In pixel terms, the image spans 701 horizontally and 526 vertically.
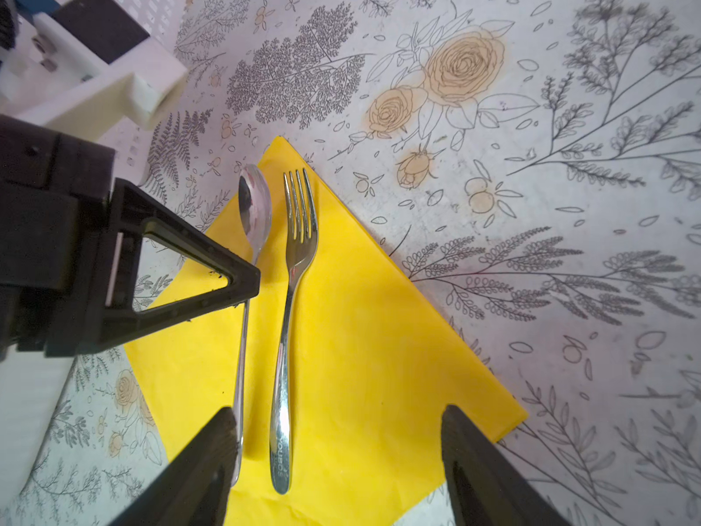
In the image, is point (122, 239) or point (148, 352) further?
point (148, 352)

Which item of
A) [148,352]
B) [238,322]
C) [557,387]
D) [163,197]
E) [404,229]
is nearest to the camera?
[557,387]

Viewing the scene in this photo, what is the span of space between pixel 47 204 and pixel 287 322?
0.366 ft

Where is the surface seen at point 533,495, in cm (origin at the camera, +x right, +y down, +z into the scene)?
(3.8, 4.5, 6.4)

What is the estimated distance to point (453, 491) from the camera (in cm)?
8.8

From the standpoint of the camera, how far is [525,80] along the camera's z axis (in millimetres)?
141

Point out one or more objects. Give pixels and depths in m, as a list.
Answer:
- napkin (377, 341): 0.149 m
- fork (299, 254): 0.178 m
- spoon (255, 205): 0.167 m

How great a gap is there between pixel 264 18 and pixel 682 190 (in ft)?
0.939

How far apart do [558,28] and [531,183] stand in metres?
0.072

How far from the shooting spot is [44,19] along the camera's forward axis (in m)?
0.109

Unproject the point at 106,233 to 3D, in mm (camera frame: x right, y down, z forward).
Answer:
(-91, -10, 106)

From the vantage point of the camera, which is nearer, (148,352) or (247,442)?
(247,442)

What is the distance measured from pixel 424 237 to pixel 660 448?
0.106m

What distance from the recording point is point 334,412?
152 millimetres

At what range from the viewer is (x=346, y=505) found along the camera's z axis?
142mm

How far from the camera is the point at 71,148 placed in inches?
3.55

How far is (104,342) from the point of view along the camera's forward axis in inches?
4.14

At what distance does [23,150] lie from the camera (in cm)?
8.0
